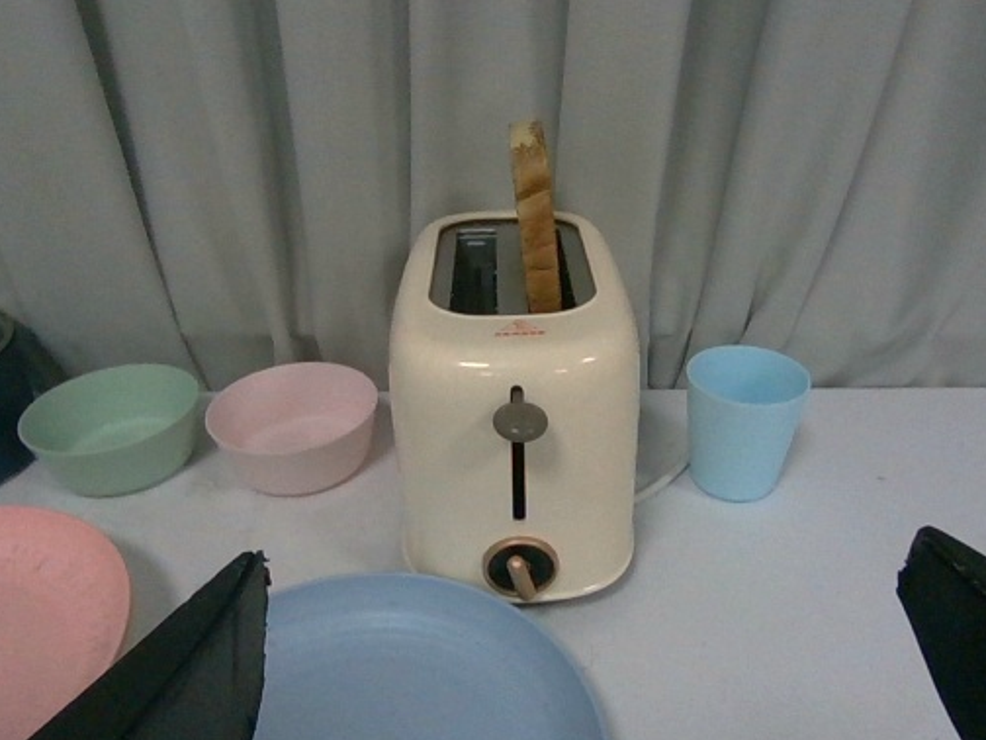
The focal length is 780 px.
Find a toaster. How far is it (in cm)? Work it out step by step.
Location: (517, 402)
Edge pixels: (392, 406), (638, 406)
Size in the image = 638 - 392 = 246 px
Real size: about 12.3 cm
Depth = focal length * real size / size in the image = 780 * 12.3 / 246 = 39.0 cm
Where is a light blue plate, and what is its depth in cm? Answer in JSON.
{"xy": [425, 715], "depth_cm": 37.5}
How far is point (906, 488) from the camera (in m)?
0.524
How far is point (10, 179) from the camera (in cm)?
52.0
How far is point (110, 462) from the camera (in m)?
0.513
